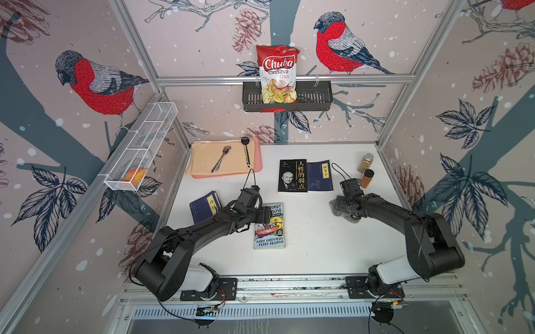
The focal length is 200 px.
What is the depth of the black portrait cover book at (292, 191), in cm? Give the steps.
Edge pixels: (278, 191), (307, 191)
Actual size ≈ 14.3 cm
Size in the image = 307 - 278 = 29 px
Distance = focal length × actual size / size in the image = 200 × 14.3 / 29 = 98.6 cm
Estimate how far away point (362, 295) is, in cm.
73.6
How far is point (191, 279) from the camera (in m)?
0.54
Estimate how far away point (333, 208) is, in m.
0.94
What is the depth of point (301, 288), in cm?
76.2
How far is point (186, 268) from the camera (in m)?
0.45
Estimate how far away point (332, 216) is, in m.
0.93
